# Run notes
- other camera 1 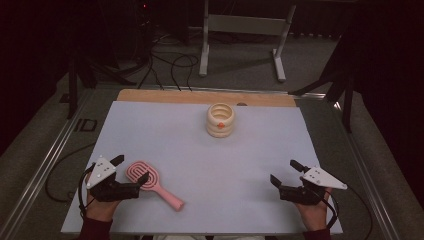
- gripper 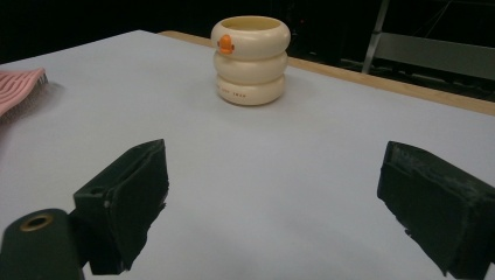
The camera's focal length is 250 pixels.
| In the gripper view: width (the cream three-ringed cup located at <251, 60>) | 96 mm |
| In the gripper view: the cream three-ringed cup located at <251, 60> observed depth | 308 mm |
